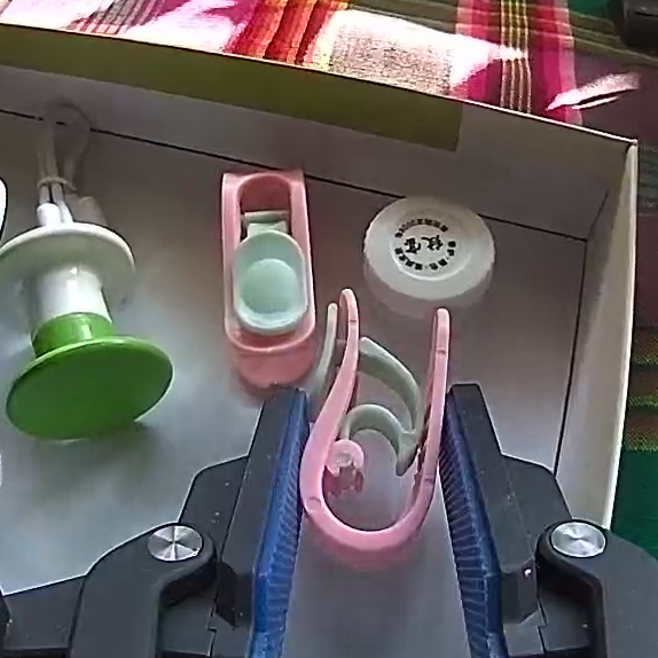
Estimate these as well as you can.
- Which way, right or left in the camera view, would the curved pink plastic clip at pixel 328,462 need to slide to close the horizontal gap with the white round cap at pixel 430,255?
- right
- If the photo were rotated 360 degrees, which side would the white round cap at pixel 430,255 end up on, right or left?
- right
